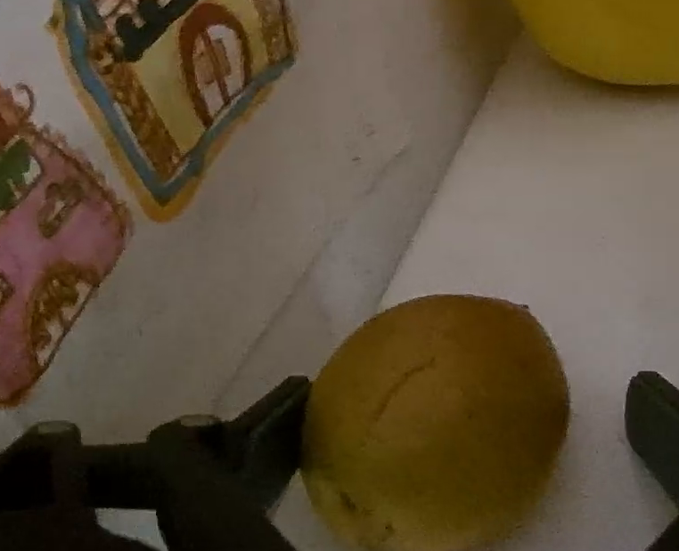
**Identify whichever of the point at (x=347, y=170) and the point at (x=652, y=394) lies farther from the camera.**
I think the point at (x=347, y=170).

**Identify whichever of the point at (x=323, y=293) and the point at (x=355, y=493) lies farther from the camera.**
I think the point at (x=323, y=293).

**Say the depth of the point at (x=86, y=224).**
0.117 metres.

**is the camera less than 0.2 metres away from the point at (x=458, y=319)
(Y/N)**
Y

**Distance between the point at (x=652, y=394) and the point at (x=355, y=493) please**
Roughly 0.063 metres.

